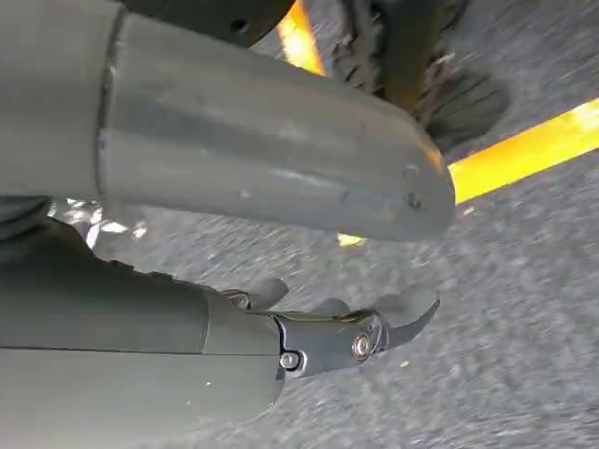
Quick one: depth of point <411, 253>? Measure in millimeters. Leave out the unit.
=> 638
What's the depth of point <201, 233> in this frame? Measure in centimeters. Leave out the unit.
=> 91.8
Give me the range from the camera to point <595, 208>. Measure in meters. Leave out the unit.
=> 0.492
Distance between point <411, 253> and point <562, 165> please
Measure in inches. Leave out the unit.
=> 9.7
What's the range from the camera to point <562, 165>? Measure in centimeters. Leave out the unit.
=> 51.5
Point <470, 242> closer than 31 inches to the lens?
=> yep
